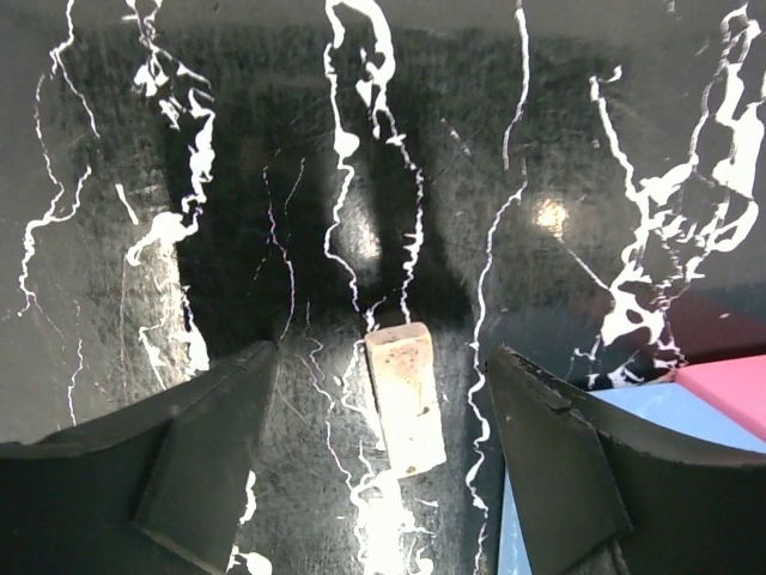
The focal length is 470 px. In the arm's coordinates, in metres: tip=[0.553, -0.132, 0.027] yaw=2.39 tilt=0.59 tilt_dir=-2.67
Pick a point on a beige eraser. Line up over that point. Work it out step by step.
Beige eraser: at (400, 352)
Spot straight below the gripper: (378, 352)
Gap right in the picture: about 0.006 m
Gap up in the picture: about -0.001 m
Picture right, in the arm's axes = (cos(yaw), sin(yaw)) = (cos(2.39), sin(2.39)) = (-0.731, 0.683)
Picture up, in the arm's axes = (-sin(yaw), cos(yaw)) = (-0.683, -0.731)
Move = gap right * picture right + gap up * picture up = 0.006 * (-0.731, 0.683) + (-0.001) * (-0.683, -0.731) = (-0.004, 0.005) m
Target = tip + move = (0.553, -0.132) + (-0.004, 0.005) = (0.549, -0.127) m
Distance to move = sqrt((-0.004)^2 + 0.005^2) = 0.006 m
Already lined up (within 0.02 m)? 0.006 < 0.02, so yes
